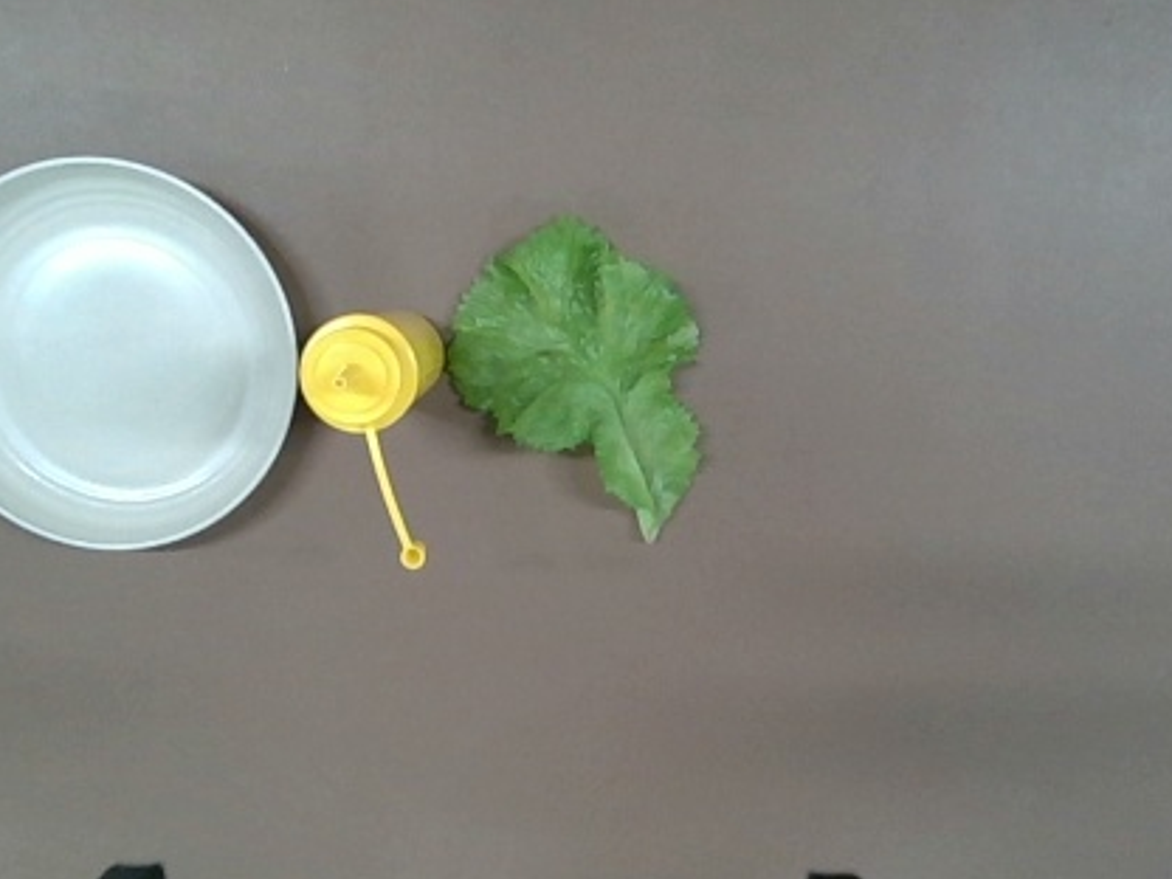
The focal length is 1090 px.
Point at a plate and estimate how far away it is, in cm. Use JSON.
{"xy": [100, 347], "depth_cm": 56.9}
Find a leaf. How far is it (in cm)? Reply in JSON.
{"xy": [576, 333], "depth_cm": 56.5}
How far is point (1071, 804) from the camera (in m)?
0.634
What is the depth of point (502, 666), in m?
0.613
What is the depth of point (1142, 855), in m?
0.641
